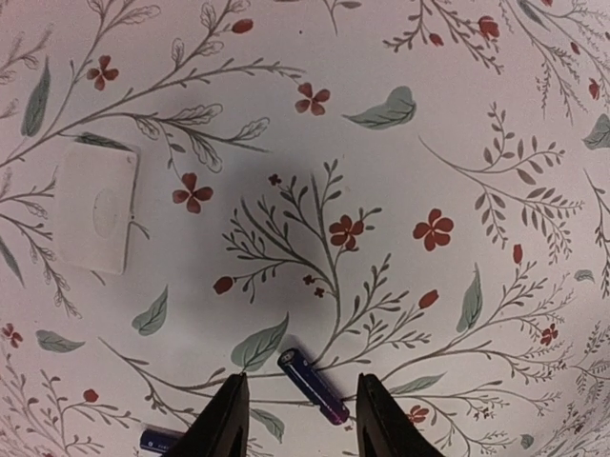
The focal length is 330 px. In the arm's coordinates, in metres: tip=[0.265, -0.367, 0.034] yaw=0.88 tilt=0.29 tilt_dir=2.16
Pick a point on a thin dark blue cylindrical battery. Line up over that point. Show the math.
Thin dark blue cylindrical battery: at (293, 362)
Spot straight below the gripper: (296, 345)
Error right in the image ≈ -0.001 m
Error up in the image ≈ -0.005 m
Image right, in the arm's axes = (cos(yaw), sin(yaw)) = (cos(0.88), sin(0.88)) = (0.637, 0.771)
Image up, in the arm's axes = (-sin(yaw), cos(yaw)) = (-0.771, 0.637)
Move = error right × image right + error up × image up = -0.001 × (0.637, 0.771) + (-0.005) × (-0.771, 0.637) = (0.003, -0.004) m
New position = tip + move = (0.265, -0.367) + (0.003, -0.004) = (0.268, -0.371) m
Distance to move = √(0.003² + (-0.004)²) = 0.005 m
Lined up already (within 0.02 m)? 0.005 < 0.02, so yes
